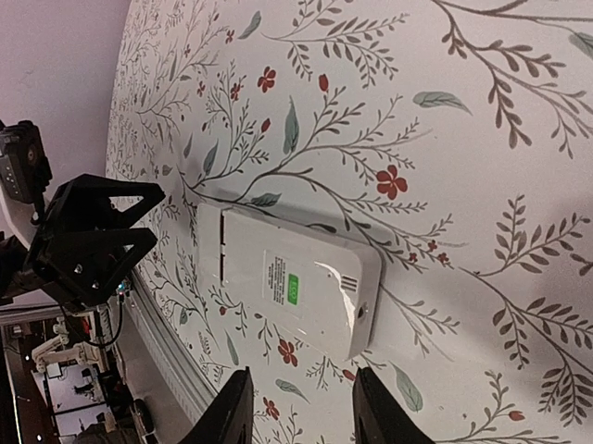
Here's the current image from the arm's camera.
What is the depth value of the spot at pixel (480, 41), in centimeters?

9.0 centimetres

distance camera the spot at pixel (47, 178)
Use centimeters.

19.1 centimetres

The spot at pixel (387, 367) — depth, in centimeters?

13.2 centimetres

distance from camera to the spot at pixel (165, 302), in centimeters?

35.2 centimetres

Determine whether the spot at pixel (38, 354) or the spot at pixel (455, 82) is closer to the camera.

the spot at pixel (455, 82)

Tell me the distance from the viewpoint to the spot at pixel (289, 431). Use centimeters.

19.3 centimetres

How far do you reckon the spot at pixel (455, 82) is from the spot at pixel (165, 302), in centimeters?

36.6 centimetres

